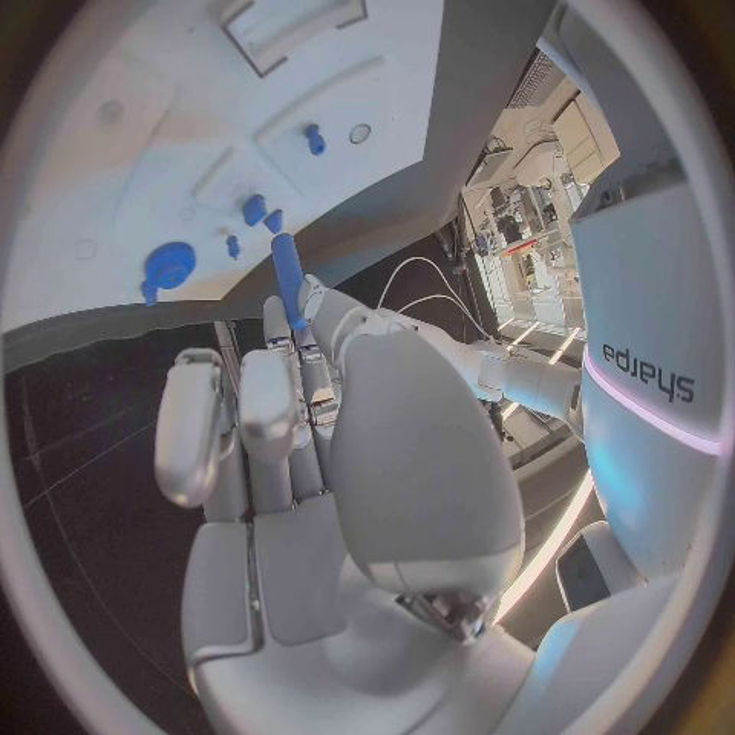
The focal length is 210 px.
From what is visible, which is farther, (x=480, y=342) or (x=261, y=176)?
(x=480, y=342)

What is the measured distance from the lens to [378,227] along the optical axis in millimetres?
407

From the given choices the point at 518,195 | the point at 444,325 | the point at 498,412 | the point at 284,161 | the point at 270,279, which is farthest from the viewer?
the point at 518,195

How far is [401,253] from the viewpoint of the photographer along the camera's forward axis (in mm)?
670

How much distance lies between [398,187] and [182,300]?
0.374m

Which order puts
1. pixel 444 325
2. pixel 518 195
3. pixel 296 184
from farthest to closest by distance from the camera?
pixel 518 195
pixel 444 325
pixel 296 184

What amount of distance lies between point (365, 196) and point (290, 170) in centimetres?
14.7

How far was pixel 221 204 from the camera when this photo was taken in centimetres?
14.7

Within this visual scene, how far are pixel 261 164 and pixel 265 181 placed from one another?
0.065 ft

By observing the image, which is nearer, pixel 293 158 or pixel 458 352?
pixel 293 158

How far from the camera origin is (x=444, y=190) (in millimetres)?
345

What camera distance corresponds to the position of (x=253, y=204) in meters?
0.162

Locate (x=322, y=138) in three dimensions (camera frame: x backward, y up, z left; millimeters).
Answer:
(-125, 146, 30)

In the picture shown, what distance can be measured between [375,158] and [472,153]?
19.1 cm

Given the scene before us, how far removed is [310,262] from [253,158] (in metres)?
0.296

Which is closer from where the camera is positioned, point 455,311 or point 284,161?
point 284,161

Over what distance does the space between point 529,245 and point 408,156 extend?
324.3cm

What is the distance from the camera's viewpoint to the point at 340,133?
0.142 meters

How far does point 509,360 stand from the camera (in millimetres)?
384

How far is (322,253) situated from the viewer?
0.406m

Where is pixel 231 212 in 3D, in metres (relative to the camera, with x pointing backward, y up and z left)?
(-0.164, 0.126, 0.131)

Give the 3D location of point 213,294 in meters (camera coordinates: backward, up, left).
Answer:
(-0.299, 0.099, 0.255)

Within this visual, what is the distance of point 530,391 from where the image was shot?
0.341m
